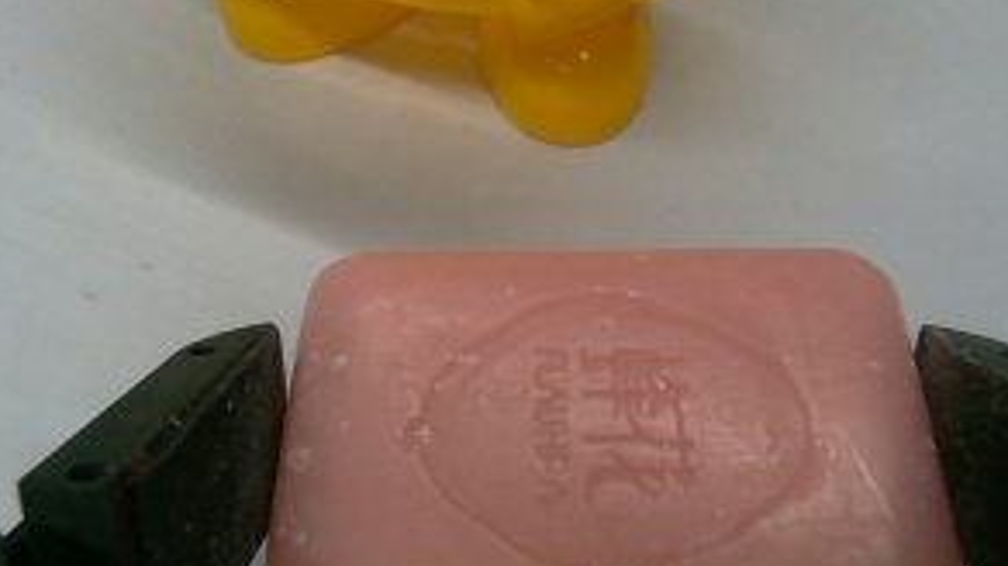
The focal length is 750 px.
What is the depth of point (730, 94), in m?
0.146
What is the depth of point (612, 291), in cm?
8.1
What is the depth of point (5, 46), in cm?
15.4
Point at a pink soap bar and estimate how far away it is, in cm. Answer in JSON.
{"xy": [595, 443], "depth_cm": 7.3}
